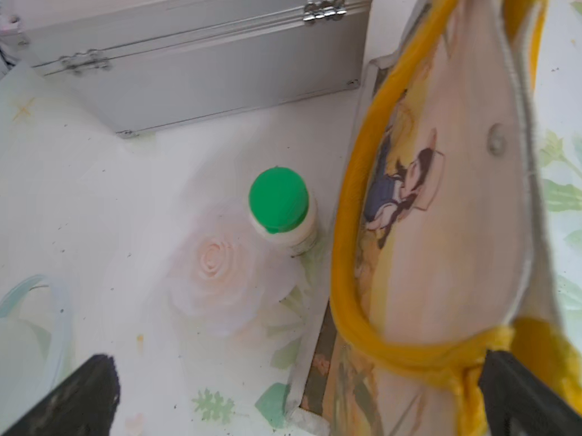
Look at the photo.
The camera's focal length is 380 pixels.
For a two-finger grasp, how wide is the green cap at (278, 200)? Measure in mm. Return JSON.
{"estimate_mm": 39}
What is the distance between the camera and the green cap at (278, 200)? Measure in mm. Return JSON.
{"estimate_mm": 251}
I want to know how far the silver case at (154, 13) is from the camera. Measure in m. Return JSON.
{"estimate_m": 0.254}
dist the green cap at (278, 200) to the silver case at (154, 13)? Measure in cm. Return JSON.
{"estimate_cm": 14.3}
